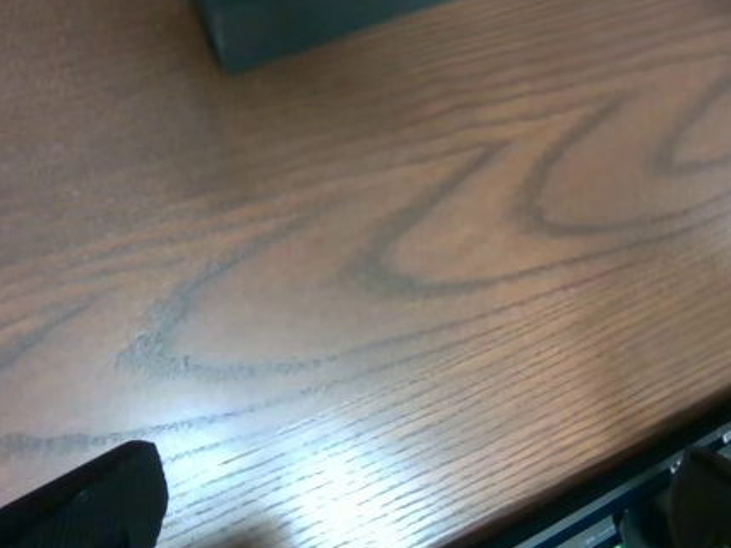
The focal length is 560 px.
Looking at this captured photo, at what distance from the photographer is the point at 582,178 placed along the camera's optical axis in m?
0.311

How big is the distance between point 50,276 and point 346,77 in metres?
0.166

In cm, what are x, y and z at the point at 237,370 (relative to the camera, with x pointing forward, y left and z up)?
(28.0, 6.3, -4.8)

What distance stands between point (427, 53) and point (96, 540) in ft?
0.874

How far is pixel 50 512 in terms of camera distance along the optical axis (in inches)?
2.84

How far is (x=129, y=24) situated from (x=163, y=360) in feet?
0.508

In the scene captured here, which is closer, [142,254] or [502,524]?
[142,254]

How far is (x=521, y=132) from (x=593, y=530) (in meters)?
0.233

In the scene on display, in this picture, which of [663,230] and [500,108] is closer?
[500,108]

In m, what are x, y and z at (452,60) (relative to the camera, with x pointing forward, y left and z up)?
(0.291, -0.046, 0.113)

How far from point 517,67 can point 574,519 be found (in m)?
0.257

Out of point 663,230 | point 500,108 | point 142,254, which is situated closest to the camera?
point 142,254

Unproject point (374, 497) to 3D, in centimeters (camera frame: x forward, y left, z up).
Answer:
(29.8, -0.5, -12.0)

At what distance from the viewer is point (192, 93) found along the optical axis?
10.54 inches

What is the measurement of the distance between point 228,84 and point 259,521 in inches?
8.53

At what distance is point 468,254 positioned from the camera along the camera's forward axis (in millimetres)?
300

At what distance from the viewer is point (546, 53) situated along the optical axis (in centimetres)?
30.2

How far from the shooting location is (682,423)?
0.337 meters

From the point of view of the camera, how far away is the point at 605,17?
1.009ft

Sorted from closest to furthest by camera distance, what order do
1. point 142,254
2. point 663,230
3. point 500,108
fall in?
point 142,254
point 500,108
point 663,230

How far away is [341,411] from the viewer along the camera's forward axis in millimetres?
292

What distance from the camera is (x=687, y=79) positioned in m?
0.321

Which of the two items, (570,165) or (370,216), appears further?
(570,165)
